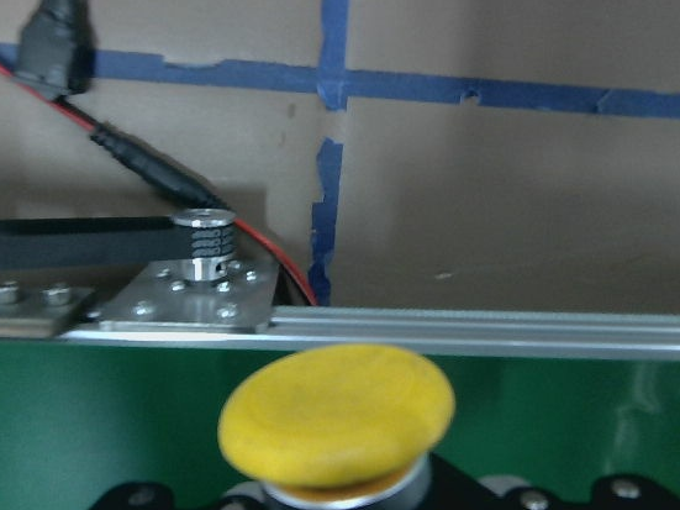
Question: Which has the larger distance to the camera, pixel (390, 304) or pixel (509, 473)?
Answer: pixel (390, 304)

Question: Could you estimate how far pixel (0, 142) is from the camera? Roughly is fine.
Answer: 213 millimetres

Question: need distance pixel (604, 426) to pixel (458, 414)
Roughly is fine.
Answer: 45 millimetres

